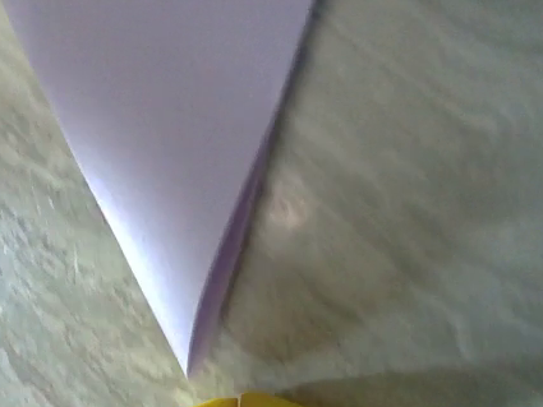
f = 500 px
depth to the point at (110,133) ... 3 in
true distance the paper at (170,77) to the point at (345,158) ... 1 in
estimated depth of the paper at (170,77) ... 3 in
direct distance the point at (97,79)–the point at (116,359) ... 2 in
the point at (300,42) z distance from camera ... 3 in
